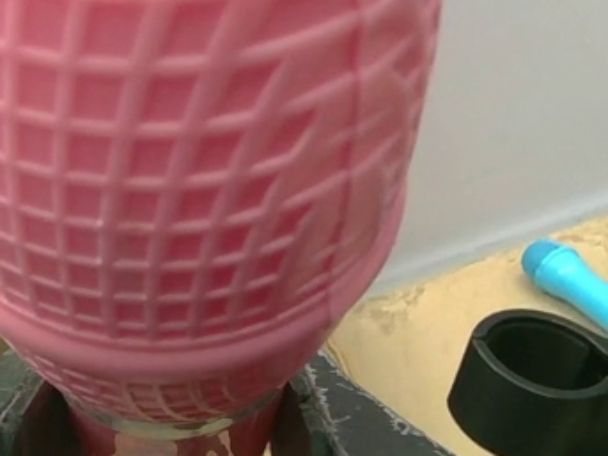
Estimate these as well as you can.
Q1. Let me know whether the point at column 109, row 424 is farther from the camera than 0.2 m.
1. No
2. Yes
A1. 1

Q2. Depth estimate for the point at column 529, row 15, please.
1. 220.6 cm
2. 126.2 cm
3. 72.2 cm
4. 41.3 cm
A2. 3

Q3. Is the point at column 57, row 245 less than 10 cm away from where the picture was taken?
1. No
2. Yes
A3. 2

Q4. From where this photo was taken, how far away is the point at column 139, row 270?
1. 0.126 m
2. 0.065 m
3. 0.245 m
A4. 2

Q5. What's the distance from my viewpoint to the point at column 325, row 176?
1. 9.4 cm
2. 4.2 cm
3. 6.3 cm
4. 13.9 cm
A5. 3

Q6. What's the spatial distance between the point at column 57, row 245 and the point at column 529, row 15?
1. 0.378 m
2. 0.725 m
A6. 2

